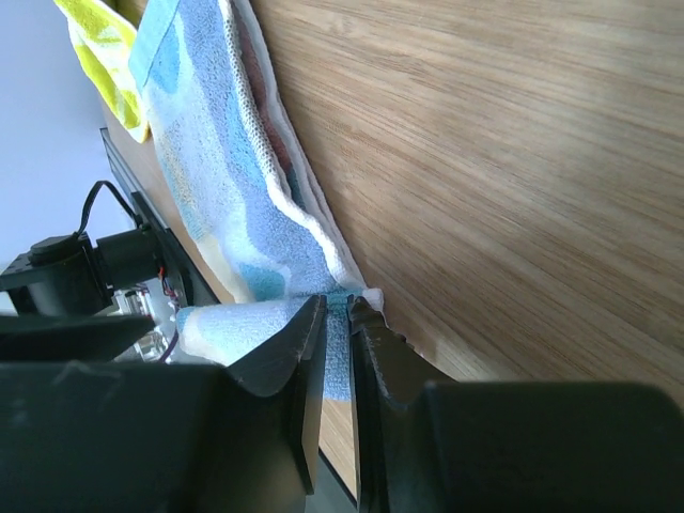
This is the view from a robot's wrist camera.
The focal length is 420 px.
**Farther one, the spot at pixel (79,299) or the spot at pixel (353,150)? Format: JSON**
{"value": "spot at pixel (79,299)"}

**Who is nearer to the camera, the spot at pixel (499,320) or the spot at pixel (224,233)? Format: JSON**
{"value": "spot at pixel (499,320)"}

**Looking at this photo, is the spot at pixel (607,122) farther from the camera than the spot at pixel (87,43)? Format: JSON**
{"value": false}

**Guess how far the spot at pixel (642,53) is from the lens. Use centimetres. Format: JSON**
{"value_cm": 6.6}

